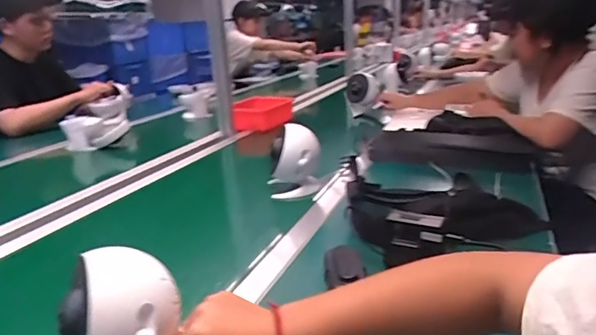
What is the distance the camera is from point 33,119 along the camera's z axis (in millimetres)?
1541

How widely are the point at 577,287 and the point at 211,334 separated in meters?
0.27

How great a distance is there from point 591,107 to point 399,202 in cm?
70.1

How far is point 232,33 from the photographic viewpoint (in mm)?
2574

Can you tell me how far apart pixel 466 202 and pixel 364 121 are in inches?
36.57

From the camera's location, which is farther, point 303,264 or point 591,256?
point 303,264

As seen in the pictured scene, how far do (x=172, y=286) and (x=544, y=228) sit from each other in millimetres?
575

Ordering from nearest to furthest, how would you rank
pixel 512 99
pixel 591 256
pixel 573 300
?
1. pixel 573 300
2. pixel 591 256
3. pixel 512 99

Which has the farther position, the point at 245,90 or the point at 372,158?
the point at 245,90

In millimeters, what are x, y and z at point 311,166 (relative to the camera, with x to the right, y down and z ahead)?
(27, -1, 856)

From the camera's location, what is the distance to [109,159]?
1341 millimetres

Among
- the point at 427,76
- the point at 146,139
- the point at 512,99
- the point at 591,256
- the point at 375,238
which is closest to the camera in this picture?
the point at 591,256

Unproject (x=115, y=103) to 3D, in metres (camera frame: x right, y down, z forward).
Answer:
(-0.662, -0.232, 1.610)

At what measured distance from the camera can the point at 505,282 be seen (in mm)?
365

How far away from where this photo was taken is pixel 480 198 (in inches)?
26.57

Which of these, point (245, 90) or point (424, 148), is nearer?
point (424, 148)

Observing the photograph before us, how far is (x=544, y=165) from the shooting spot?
3.916ft

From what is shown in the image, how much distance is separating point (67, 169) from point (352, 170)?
2.758 feet

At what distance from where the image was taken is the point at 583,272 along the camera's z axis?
296 mm

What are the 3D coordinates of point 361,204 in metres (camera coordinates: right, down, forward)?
(0.104, 0.060, 0.733)

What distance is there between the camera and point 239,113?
4.629 feet

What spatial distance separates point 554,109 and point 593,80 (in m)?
0.10

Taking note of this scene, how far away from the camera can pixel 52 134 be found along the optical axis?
1547 millimetres
